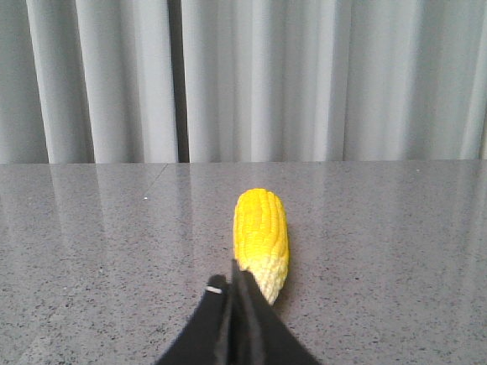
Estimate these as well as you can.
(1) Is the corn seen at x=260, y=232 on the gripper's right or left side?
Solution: Right
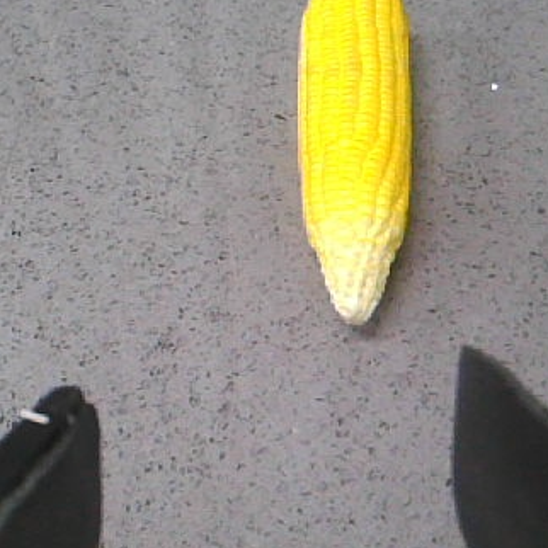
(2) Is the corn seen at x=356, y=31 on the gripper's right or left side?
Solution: Right
